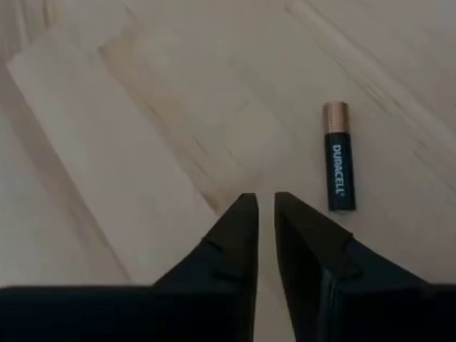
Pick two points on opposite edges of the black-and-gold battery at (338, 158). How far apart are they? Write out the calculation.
Real size ~ 4.4 cm
Endpoints: (335, 102), (342, 210)
Size in the image = sqrt((342 - 335)**2 + (210 - 102)**2) = 108 px
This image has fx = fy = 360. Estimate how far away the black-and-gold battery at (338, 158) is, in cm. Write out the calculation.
Distance from the camera = focal length * real size / size in the image = 360 * 4.4 / 108 = 14.7 cm
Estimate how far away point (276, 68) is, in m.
0.160
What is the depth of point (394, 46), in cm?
15.1
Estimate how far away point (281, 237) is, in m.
0.094
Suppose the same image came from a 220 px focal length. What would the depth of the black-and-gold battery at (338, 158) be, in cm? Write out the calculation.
Distance from the camera = focal length * real size / size in the image = 220 * 4.4 / 108 = 9.0 cm
